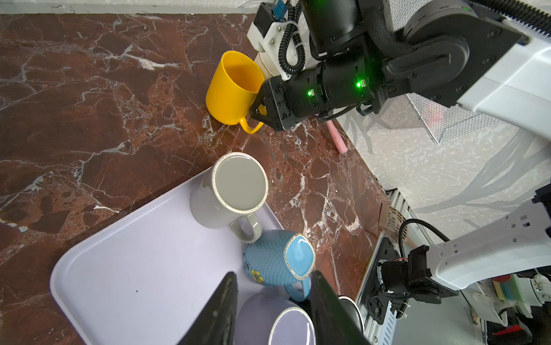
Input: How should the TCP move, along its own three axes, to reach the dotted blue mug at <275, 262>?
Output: 0.4cm to the right / 12.9cm down / 11.9cm forward.
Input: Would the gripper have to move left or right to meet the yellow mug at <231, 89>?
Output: Left.
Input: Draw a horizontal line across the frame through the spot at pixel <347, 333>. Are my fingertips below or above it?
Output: Above.
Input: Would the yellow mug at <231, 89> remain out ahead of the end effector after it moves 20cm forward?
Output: Yep.
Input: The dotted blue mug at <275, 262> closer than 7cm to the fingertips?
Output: Nope.
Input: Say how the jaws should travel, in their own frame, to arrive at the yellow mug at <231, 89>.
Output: 6.4cm to the left / 5.9cm up / 26.8cm forward.
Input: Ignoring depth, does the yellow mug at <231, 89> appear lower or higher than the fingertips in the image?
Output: Higher.
